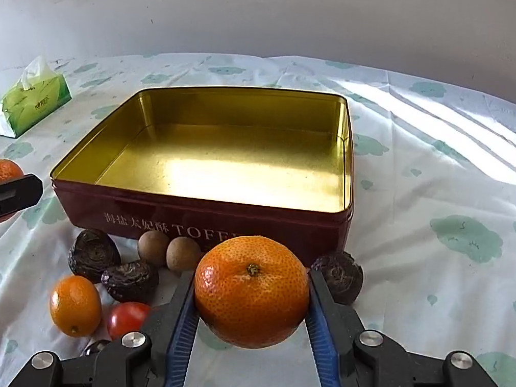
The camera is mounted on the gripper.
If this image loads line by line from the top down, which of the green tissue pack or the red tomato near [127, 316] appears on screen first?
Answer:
The green tissue pack
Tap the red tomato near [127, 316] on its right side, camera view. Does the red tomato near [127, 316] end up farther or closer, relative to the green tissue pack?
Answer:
Closer
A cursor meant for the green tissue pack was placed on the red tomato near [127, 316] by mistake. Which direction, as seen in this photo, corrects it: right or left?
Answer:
Left
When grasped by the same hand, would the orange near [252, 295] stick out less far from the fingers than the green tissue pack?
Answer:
Yes
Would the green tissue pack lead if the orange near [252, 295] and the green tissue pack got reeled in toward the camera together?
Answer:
No
